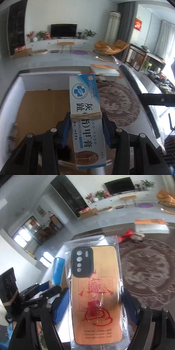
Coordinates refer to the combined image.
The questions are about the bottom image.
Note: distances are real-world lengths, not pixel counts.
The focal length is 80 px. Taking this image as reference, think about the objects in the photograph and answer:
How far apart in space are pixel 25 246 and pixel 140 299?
5.625 meters

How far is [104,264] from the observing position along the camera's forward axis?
115 mm

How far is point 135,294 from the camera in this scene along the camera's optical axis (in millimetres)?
231

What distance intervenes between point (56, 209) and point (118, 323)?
4.649 m

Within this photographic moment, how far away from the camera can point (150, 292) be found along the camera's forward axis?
0.662 ft

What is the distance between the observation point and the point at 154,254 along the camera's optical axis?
10.43 inches

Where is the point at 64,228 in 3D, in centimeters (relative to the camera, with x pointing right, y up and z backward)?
(-111.6, 160.8, -365.4)

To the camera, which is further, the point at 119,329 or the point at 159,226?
the point at 159,226

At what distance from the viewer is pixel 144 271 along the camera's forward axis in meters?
0.256

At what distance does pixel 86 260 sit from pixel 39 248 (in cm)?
541.0

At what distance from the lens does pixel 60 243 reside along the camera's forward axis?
2623 mm

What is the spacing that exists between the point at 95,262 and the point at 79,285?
4.0 cm

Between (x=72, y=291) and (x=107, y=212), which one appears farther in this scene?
(x=107, y=212)

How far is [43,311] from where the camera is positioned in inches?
2.51

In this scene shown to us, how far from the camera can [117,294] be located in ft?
0.314

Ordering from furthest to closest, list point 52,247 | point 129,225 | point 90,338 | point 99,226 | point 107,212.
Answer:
point 52,247 > point 107,212 > point 99,226 > point 129,225 > point 90,338

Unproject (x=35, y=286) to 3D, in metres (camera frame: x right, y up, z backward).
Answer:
(-0.147, -0.063, -0.191)

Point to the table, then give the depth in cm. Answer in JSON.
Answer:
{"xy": [161, 277], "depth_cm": 20.1}
